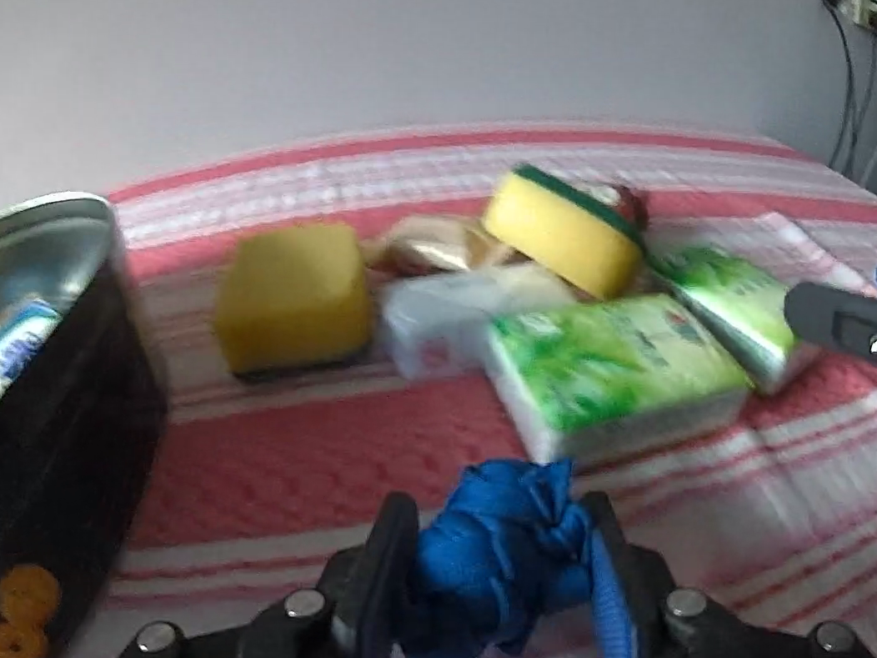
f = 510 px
what sideways direction should the yellow sponge at (294, 301) move in to be centred in the image horizontally?

Right

Moving the crumpled blue cloth at (503, 580) so it sits at the yellow-green scouring sponge at (565, 230): farther from the camera, or closer to the camera?

Farther

Which side of the yellow sponge at (294, 301) is the crumpled blue cloth at (503, 580) on in the image, left or right?

Right

Which way along the image's horizontal axis does the yellow sponge at (294, 301) need to go to meet the white pack? Reply with left or right.

Right

Where the yellow-green scouring sponge at (565, 230) is the reference, is the yellow sponge at (294, 301) right or left of it in the photo?

Left

Does sliding the crumpled blue cloth at (503, 580) across to the white pack bring it closer to the camera or take it farther from the camera?

Farther

Depth check: is the crumpled blue cloth at (503, 580) closer to or farther from the camera than the yellow sponge at (294, 301) is? Answer closer or farther.

Closer

Judging by the image, which way, down or up, should the yellow sponge at (294, 301) go to reach the crumpled blue cloth at (503, 580)?

Down

